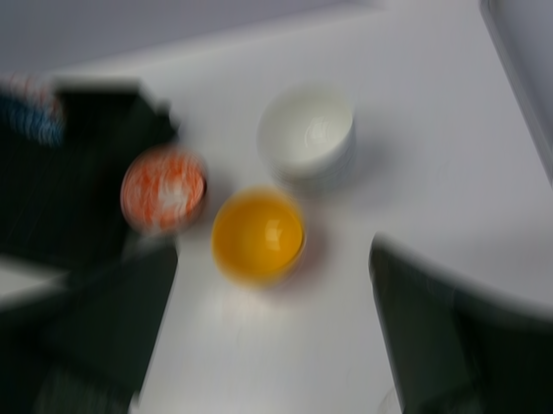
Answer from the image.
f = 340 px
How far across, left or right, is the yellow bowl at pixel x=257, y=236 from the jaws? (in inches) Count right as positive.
-1.1
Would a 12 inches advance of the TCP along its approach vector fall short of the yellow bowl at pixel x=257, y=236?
no
